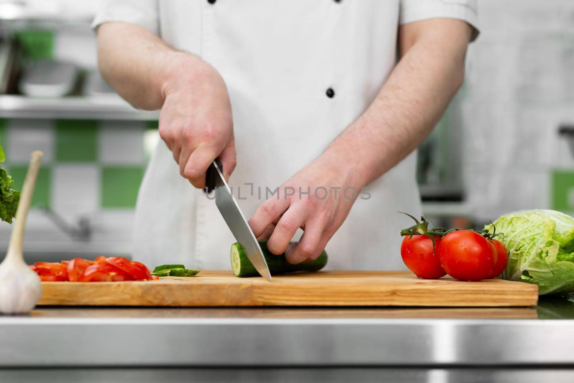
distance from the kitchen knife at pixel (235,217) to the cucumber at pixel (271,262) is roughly 0.07 m
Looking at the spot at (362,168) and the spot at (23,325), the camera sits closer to the spot at (23,325).
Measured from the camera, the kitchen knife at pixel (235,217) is 1.04 m away.
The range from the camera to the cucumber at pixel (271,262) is 1.06 m.
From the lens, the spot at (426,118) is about 1.23 m away.
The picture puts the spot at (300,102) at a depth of 1.31 m.
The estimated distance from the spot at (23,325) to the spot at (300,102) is 0.64 m.
